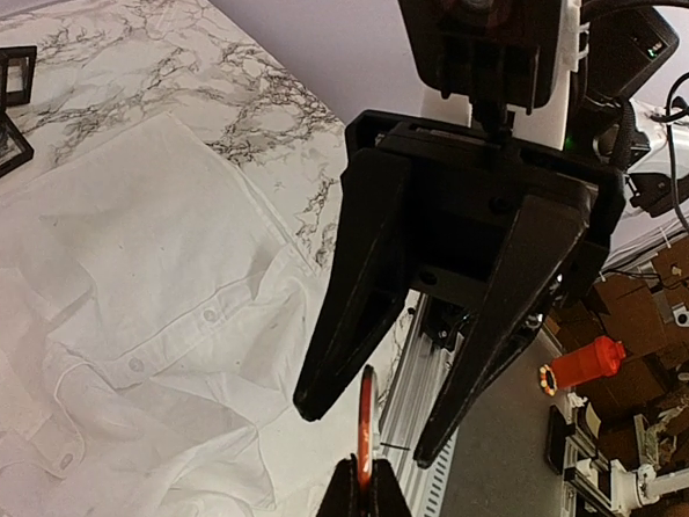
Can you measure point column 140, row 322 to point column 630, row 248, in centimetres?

Approximately 82.4 cm.

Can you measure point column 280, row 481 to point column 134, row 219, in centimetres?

Approximately 28.0 cm.

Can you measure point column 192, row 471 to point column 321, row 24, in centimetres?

Approximately 68.7 cm.

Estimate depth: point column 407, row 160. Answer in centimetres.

Approximately 11.5 cm.

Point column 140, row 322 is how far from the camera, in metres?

Approximately 0.302 m.

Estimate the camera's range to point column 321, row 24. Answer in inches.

Approximately 24.3 in.

